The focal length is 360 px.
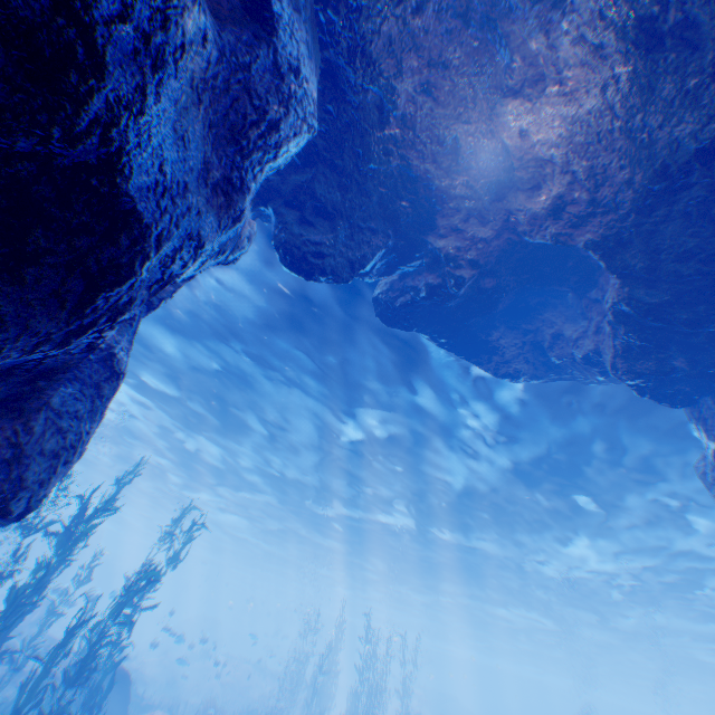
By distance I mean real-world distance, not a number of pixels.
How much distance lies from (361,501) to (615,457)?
14.2 m

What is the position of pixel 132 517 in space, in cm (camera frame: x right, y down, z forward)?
(-3034, 2161, 4819)

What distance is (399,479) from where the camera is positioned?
18.8 meters

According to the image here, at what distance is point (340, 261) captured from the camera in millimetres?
6727

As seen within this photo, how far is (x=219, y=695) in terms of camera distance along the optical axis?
1107 inches

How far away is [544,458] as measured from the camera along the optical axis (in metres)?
14.1

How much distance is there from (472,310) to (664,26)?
5.21m

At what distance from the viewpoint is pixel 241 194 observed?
396cm

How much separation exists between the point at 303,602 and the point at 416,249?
7892cm

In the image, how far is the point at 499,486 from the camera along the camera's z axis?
16.6 metres

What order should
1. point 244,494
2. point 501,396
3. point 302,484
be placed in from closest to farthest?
point 501,396 → point 302,484 → point 244,494

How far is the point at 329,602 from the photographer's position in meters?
59.2

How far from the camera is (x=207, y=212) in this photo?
3.34 m

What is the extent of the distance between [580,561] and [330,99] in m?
25.4

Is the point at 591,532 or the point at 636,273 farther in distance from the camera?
the point at 591,532

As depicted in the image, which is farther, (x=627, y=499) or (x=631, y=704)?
(x=631, y=704)

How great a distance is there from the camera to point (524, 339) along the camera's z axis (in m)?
9.11

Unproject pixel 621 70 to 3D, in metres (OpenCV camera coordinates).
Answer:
(2.85, -3.09, 3.85)

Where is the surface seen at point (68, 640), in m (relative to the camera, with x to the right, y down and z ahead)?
(-6.81, 6.68, 8.43)

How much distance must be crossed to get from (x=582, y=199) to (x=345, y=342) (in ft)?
26.7

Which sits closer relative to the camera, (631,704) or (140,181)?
(140,181)

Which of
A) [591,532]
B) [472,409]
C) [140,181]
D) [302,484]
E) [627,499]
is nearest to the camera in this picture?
[140,181]

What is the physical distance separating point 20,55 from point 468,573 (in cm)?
3338
